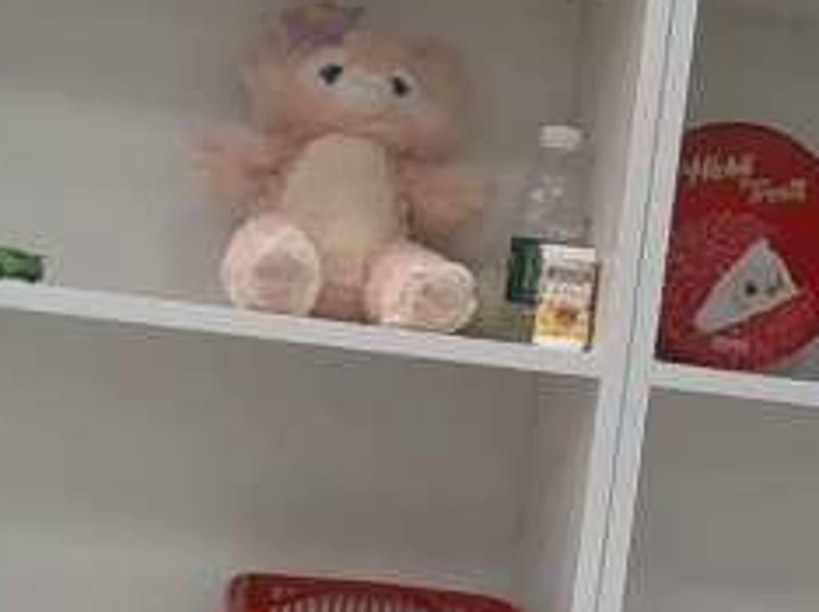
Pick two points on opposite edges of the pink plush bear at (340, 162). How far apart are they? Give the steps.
Physical span ≈ 22.2 cm
Edge pixels: (204, 149), (476, 176)
Span in pixels = √((476 − 204)² + (176 − 149)²) = 273 px
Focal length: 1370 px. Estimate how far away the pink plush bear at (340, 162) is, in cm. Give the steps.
Distance from the camera = focal length × physical span / span in pixels = 1370 × 22.2 / 273 = 111.4 cm
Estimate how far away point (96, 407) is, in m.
1.19
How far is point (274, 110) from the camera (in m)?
1.13
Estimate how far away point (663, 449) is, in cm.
128.0
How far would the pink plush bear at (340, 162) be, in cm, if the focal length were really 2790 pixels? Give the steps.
Distance from the camera = focal length × physical span / span in pixels = 2790 × 22.2 / 273 = 226.9 cm
